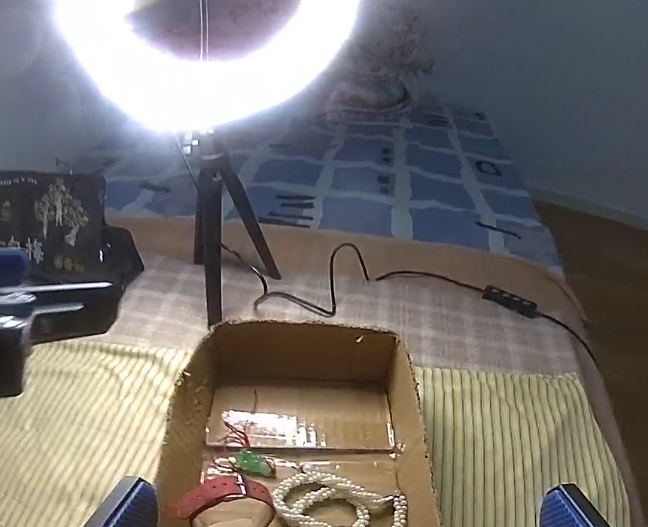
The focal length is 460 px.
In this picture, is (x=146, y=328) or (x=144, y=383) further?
(x=146, y=328)

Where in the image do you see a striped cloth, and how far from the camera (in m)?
(40, 462), 0.321 m

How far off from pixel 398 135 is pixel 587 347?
0.76 meters

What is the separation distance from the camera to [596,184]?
5.370 feet

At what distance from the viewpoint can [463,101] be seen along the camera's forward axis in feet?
5.17

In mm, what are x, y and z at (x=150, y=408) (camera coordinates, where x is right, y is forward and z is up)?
(-158, 381, -125)

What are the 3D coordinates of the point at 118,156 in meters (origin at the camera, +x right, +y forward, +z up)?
(-0.465, 0.972, 0.259)

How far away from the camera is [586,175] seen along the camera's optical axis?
1.63m

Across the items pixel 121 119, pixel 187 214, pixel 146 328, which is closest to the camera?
pixel 146 328

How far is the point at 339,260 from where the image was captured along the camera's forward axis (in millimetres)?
596

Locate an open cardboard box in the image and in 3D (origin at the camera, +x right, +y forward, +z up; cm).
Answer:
(413, 425), at (6.6, 32.4, -11.9)

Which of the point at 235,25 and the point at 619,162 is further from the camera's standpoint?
the point at 619,162

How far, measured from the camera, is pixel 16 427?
34.8 centimetres

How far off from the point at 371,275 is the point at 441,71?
1.24m

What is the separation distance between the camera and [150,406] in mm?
383

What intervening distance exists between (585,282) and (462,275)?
0.90m

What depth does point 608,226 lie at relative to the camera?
160.8 cm

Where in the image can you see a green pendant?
(251,464)

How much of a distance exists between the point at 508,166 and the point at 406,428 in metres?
0.89

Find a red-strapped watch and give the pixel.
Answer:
[228,503]

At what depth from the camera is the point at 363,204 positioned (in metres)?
0.78
